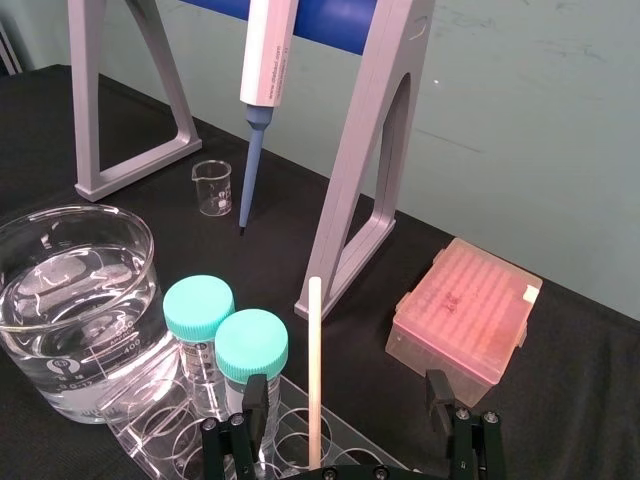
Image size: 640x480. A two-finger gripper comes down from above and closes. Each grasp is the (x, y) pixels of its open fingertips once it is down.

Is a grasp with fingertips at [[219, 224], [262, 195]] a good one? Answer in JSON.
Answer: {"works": false, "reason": "misses"}

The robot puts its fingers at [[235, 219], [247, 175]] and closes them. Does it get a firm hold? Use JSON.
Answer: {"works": false, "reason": "slips"}

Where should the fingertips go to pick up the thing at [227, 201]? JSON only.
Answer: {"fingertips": [[185, 195], [241, 191]]}

